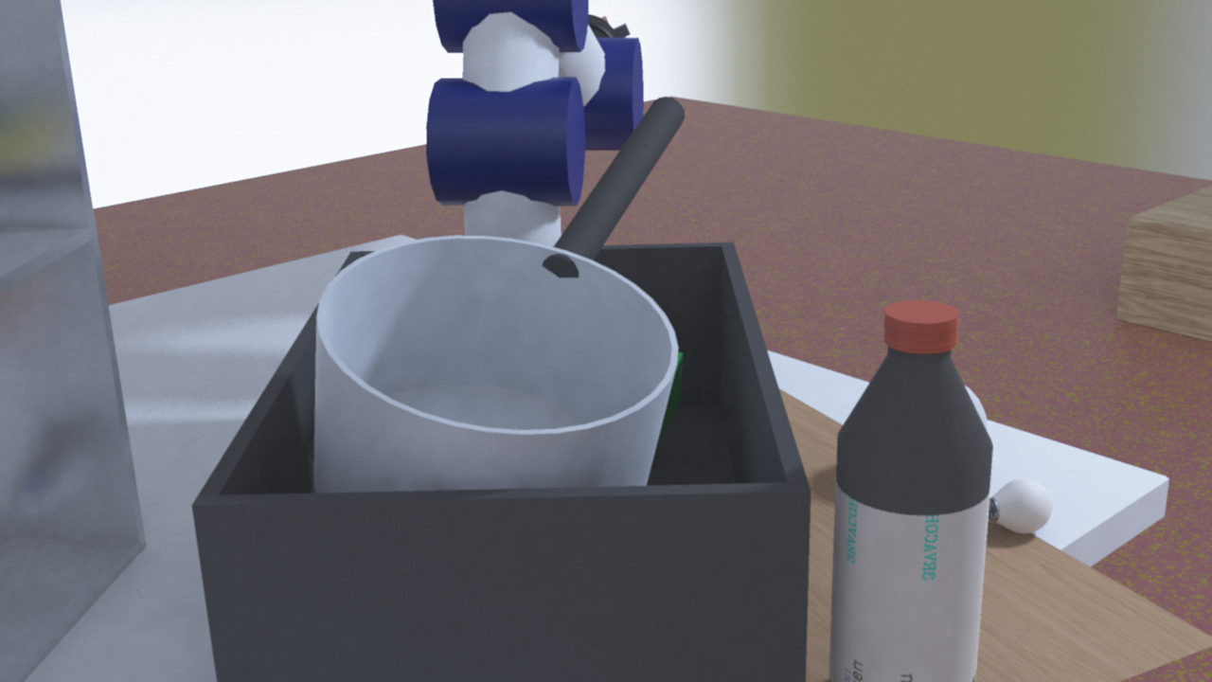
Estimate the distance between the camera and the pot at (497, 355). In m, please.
0.754 meters
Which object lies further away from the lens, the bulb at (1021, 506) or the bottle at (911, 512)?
the bulb
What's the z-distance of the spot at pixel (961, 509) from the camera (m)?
0.567 meters
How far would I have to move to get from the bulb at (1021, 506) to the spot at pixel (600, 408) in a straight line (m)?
0.244 meters
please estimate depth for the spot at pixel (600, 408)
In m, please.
0.740 meters
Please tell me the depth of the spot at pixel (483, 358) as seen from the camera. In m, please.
0.754 meters
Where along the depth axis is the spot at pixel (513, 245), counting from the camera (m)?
0.719 meters
